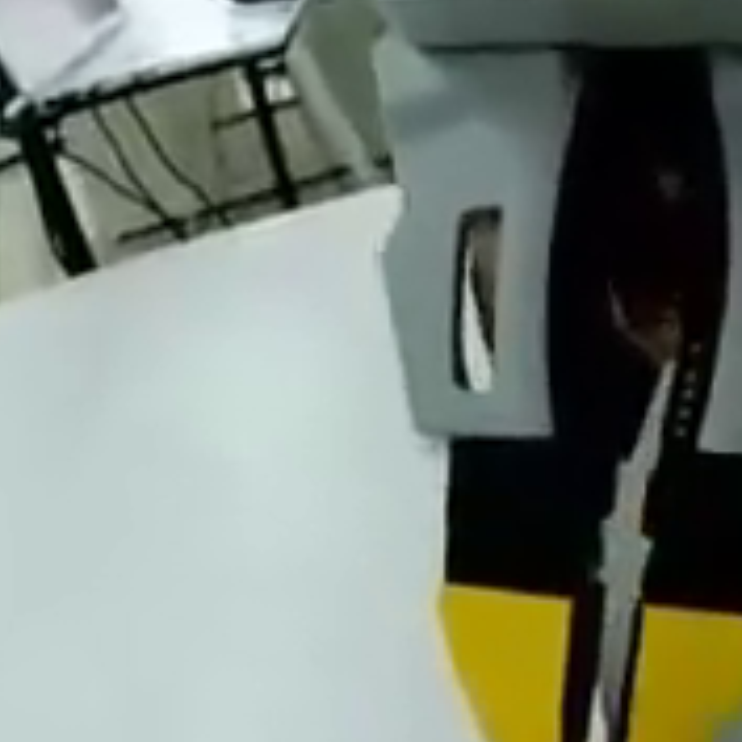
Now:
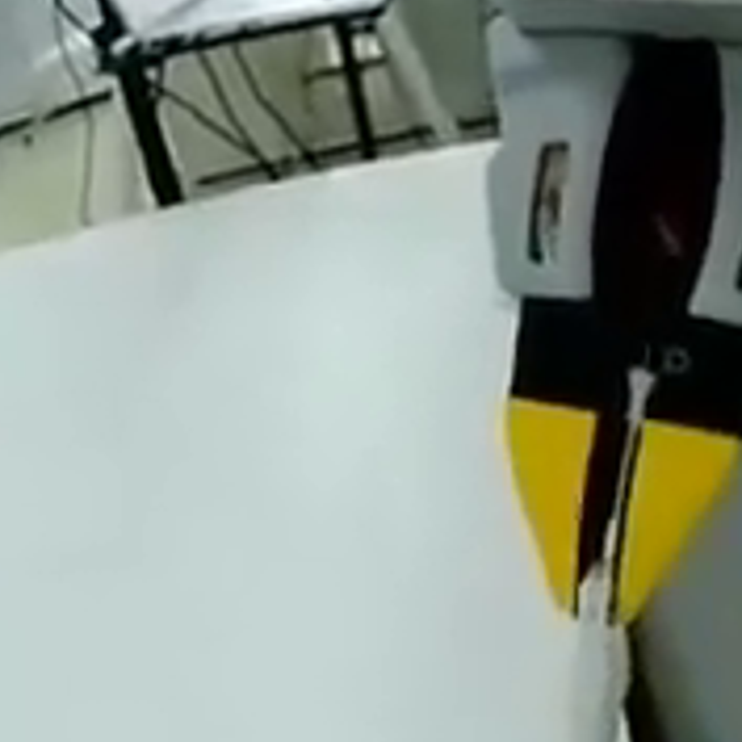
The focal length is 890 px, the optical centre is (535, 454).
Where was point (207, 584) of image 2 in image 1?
[133, 716]
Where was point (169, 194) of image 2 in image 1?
[78, 261]
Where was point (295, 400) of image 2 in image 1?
[214, 492]
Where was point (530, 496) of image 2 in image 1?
[488, 686]
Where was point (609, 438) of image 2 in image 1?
[588, 609]
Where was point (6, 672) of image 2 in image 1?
out of view
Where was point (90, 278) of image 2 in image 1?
out of view
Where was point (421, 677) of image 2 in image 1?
out of view
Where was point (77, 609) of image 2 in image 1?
out of view
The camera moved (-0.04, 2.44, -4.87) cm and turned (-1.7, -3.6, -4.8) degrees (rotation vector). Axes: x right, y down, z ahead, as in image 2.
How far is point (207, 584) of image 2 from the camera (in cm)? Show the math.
Same point in image 1: (133, 716)
Lens distortion: too large to triangulate
Depth by eye ≈ 39.1 cm
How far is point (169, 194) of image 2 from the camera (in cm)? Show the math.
Same point in image 1: (78, 261)
Lens distortion: too large to triangulate
Depth by eye ≈ 96.3 cm
